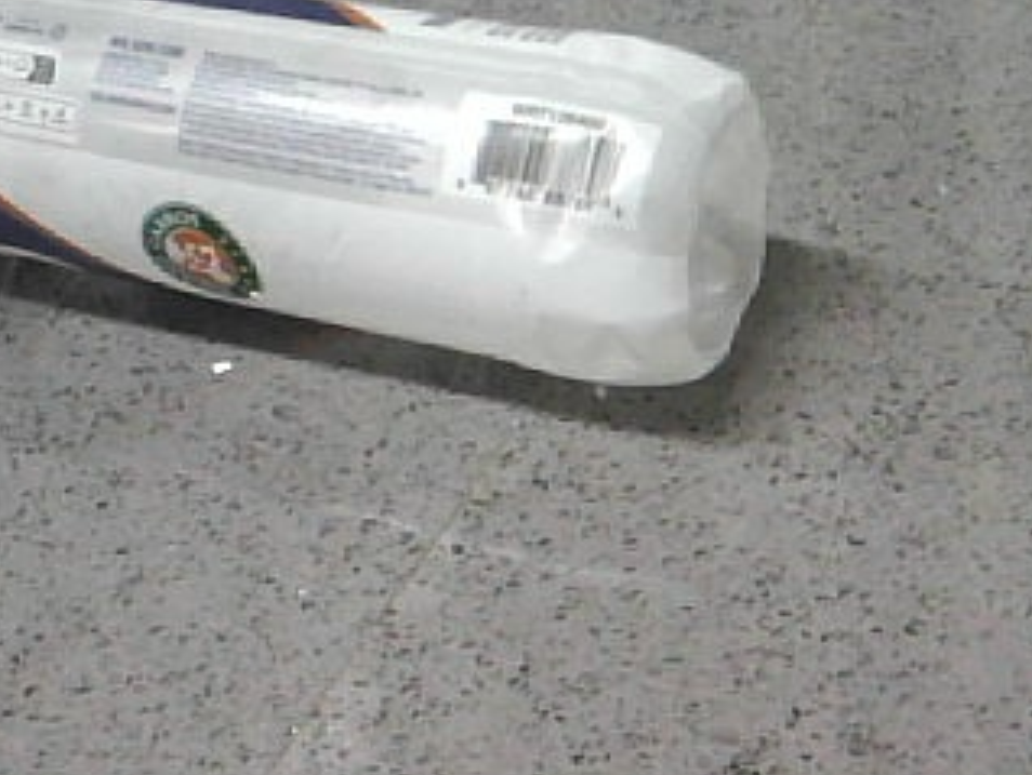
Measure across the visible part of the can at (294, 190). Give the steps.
Real size ≈ 6.9 cm
Edge pixels: (271, 307), (332, 2)
Size in the image = √((332 − 271)² + (307 − 2)²) = 311 px
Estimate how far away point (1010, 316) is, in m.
0.372
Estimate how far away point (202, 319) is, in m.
0.399
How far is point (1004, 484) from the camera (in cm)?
33.5
